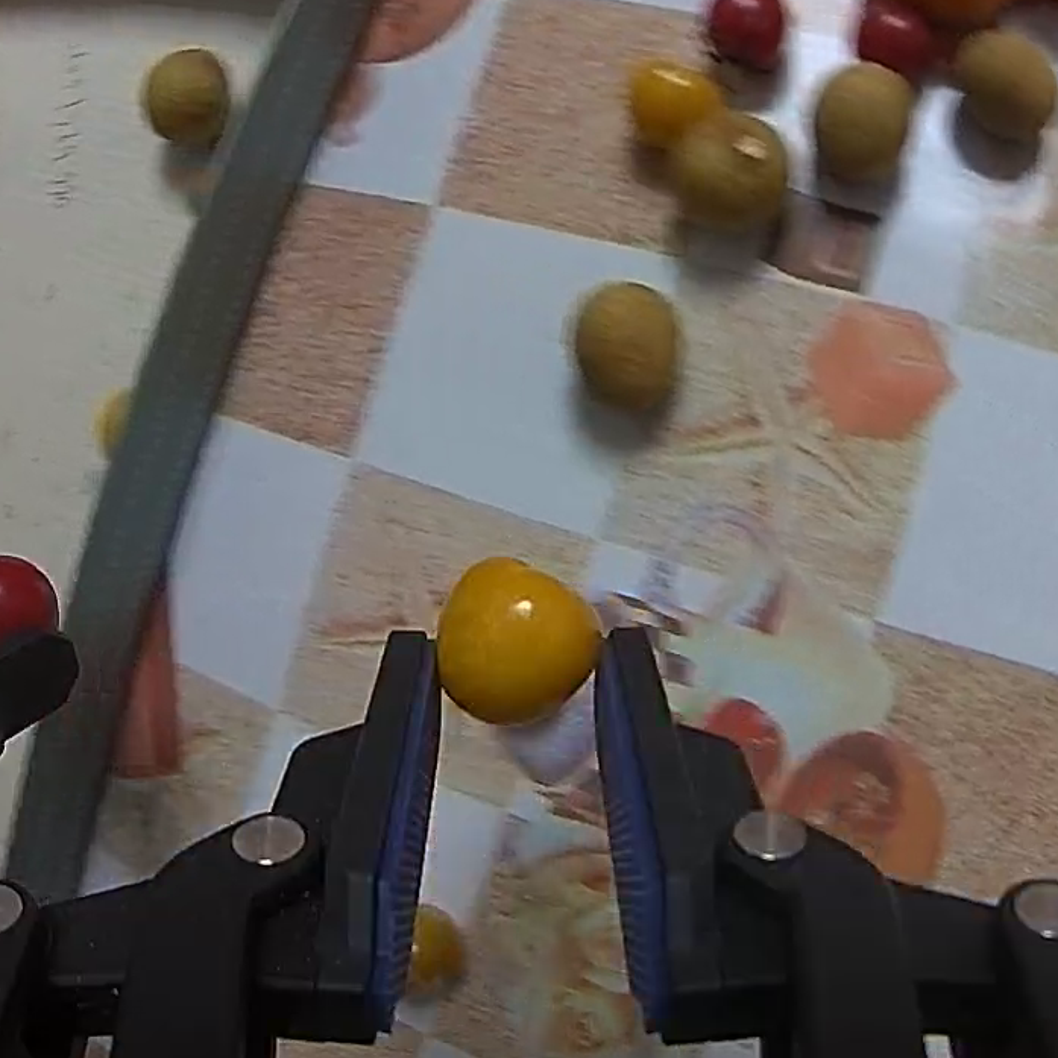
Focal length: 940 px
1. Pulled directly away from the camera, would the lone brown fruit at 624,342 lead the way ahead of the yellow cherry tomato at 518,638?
yes
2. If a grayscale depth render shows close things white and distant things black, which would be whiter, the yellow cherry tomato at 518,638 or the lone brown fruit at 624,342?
the yellow cherry tomato
